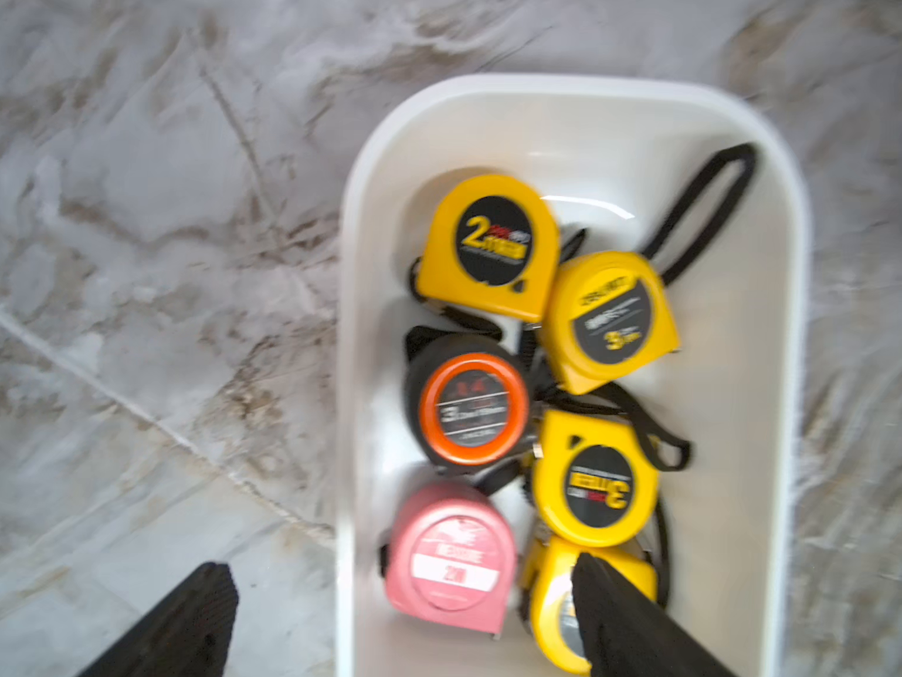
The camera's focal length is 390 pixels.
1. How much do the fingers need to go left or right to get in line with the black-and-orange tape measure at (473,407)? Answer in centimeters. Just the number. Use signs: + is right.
3
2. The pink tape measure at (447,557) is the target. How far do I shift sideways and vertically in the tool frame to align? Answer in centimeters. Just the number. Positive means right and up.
2, -7
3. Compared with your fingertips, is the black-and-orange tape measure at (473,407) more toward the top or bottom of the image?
top
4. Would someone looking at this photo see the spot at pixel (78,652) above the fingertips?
no
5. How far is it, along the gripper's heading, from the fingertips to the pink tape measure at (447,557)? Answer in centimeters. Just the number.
6
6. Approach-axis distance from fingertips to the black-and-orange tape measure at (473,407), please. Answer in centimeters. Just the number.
7
